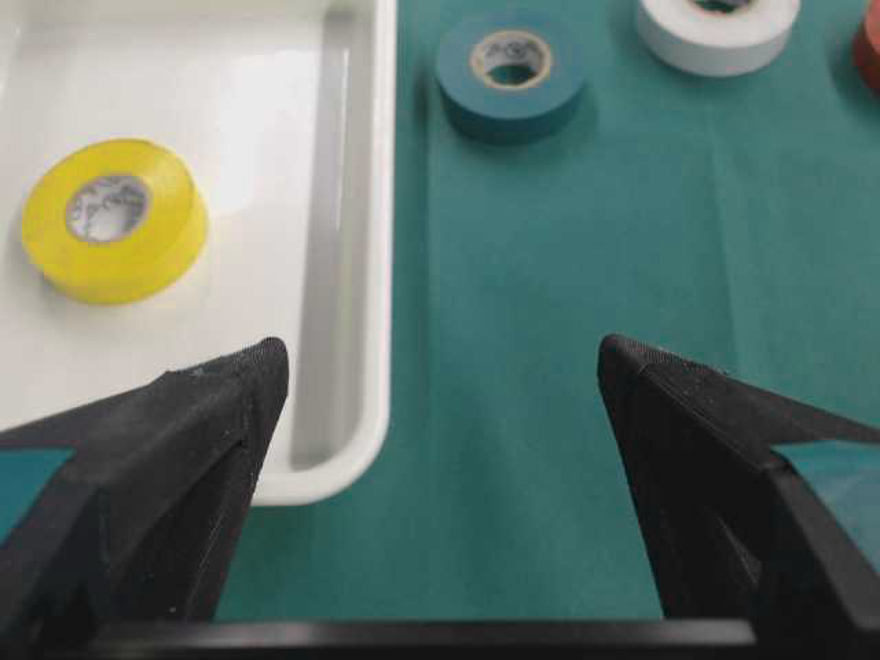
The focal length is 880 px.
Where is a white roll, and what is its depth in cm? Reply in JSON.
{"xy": [719, 37], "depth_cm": 40.7}
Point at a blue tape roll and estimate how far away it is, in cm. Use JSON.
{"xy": [512, 76], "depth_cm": 41.9}
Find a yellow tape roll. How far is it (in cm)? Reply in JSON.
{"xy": [114, 227], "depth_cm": 37.7}
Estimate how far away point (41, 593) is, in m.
0.087
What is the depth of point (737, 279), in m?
0.368
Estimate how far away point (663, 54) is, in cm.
42.3
